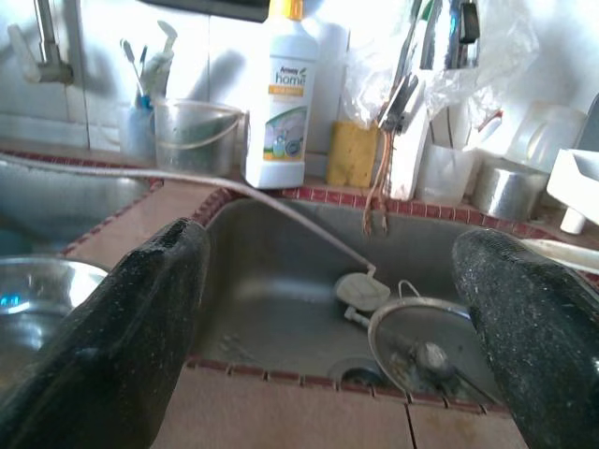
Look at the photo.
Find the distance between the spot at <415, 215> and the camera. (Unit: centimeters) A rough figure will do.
51 centimeters.
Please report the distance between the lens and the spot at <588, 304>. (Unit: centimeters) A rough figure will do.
6 centimeters.
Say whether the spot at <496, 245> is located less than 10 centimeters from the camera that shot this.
Yes.
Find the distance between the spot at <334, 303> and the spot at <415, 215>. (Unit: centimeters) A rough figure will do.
17 centimeters.
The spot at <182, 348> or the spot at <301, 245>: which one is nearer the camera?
The spot at <182, 348>.
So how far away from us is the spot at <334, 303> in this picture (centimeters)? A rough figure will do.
53 centimeters.
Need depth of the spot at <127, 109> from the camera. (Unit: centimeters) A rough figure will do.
50 centimeters.
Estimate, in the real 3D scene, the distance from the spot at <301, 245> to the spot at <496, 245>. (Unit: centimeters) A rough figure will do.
44 centimeters.
